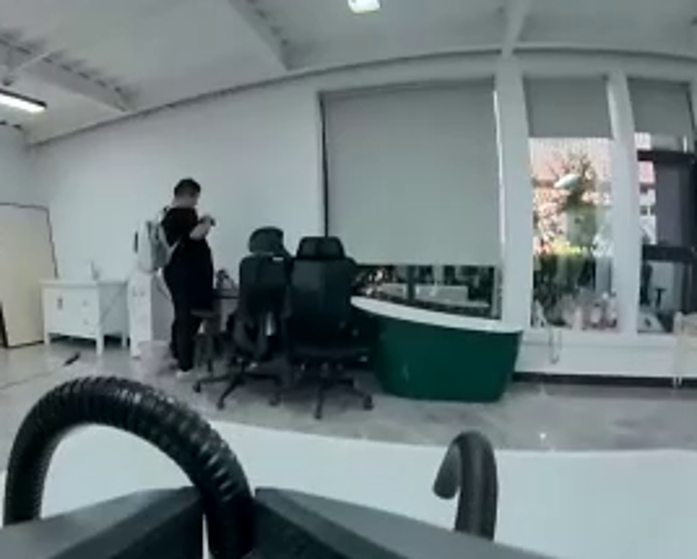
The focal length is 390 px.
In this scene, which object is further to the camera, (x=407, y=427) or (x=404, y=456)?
(x=407, y=427)

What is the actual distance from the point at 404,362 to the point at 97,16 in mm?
3391

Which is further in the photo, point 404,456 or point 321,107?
point 321,107

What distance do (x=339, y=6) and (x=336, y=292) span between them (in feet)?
6.982

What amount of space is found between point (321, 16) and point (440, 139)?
1419 millimetres

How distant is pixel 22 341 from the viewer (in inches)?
137.95

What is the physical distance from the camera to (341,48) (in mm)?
3212

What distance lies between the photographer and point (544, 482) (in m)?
0.783

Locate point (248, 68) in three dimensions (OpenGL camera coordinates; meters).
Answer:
(-0.847, 1.998, -3.387)

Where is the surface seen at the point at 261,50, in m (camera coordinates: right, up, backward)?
(-0.624, 1.891, -2.945)

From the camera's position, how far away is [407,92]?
3.473m

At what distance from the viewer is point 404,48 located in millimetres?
3130

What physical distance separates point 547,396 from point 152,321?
3.406 m

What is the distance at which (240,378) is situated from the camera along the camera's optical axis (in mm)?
2609

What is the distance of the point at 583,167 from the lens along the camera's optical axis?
10.528ft

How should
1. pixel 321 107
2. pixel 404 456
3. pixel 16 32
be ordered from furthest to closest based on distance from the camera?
1. pixel 321 107
2. pixel 16 32
3. pixel 404 456

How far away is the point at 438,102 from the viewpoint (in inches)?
135.43
